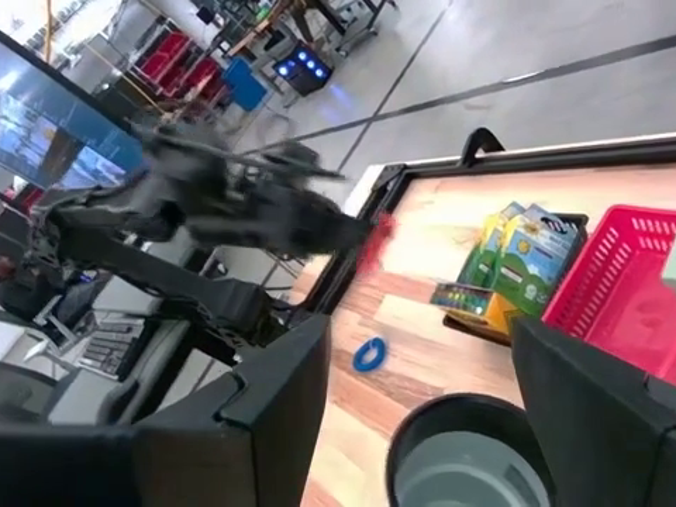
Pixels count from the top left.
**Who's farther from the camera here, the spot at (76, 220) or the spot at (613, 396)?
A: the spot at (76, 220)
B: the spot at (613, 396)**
A

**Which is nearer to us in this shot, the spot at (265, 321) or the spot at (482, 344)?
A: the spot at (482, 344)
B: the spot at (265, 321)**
A

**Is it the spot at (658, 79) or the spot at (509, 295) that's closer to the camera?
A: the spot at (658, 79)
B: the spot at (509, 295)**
B

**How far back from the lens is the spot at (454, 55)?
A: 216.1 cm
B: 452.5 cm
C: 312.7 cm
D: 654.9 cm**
C

